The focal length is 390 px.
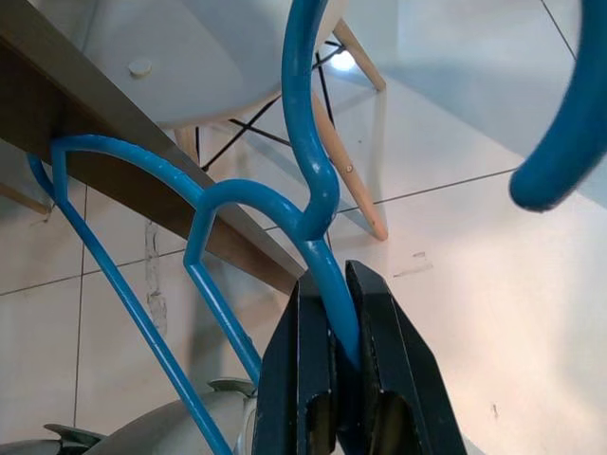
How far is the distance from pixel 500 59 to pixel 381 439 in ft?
3.037

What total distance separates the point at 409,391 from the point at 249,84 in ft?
1.232

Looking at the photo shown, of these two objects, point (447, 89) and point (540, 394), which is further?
point (447, 89)

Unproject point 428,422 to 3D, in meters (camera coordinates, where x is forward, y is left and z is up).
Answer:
(0.062, -0.021, -0.033)

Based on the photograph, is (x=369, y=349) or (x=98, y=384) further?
(x=98, y=384)

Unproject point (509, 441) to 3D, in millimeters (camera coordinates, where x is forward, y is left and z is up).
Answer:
(582, -320, -335)

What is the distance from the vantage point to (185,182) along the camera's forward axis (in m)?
0.116

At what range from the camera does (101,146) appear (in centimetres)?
14.4

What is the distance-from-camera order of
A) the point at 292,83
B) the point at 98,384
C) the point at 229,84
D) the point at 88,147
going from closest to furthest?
the point at 292,83 < the point at 88,147 < the point at 229,84 < the point at 98,384

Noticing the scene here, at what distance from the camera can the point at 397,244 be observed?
2.351ft

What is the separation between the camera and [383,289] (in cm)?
8.5

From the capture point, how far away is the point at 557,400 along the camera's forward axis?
0.584 meters

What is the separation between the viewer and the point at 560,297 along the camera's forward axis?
625 mm

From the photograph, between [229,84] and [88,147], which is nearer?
[88,147]

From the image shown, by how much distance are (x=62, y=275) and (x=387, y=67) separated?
86.8 cm

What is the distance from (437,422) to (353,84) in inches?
34.26

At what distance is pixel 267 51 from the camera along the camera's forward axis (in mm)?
398

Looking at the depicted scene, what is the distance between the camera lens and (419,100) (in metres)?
0.817

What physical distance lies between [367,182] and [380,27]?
0.391m

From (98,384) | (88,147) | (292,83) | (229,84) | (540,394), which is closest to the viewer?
(292,83)

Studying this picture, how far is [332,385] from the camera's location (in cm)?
6.8

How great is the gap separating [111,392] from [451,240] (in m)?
0.727

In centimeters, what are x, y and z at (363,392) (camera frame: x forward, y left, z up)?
(7.3, -1.2, -3.3)
